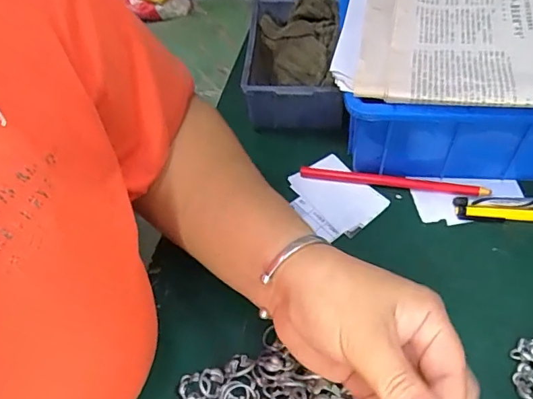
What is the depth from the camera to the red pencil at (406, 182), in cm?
41.4
